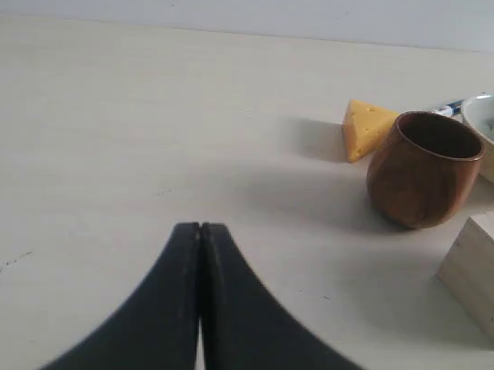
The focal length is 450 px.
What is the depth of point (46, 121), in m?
0.459
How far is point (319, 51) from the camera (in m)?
0.638
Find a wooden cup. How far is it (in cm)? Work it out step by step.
Position in the image: (425, 169)
Opposite edges: (396, 224), (449, 118)
Apparent size = sqrt((449 - 396)**2 + (224 - 118)**2) = 119 px
Actual size ~ 9.6 cm
Distance from the camera = focal length * actual size / apparent size = 450 * 9.6 / 119 = 36.3 cm
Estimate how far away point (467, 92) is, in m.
0.576
